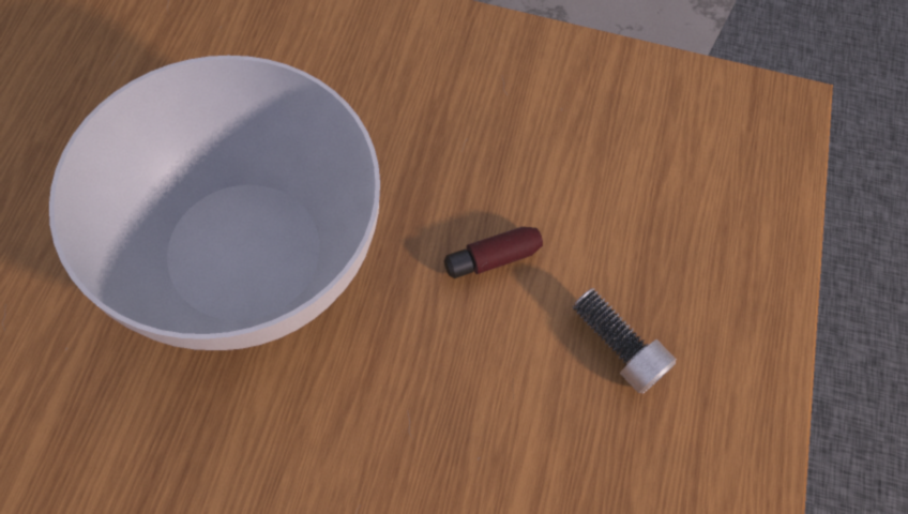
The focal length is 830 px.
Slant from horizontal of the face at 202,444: 0°
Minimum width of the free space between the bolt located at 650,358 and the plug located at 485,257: 35mm
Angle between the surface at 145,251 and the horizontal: 49°
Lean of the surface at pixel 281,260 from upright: 90°
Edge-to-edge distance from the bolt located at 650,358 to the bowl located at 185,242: 109mm
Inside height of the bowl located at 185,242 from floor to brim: 67mm
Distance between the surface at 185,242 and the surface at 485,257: 155mm
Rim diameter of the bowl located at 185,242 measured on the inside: 139mm
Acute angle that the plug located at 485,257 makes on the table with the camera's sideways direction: 22°
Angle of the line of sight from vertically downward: 25°
